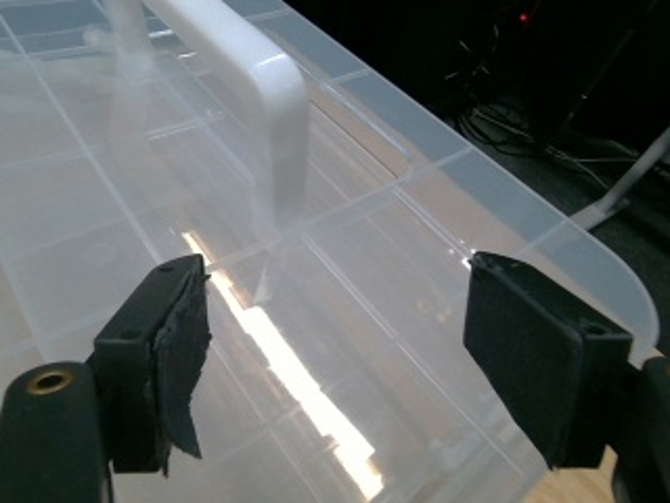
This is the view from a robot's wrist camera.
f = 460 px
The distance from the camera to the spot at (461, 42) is 1.54 m.
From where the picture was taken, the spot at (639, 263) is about 1.45 m away.
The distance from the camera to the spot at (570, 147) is 1.76 m.
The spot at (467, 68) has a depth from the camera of 1.66 m.
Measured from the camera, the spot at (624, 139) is 1.76 m away.
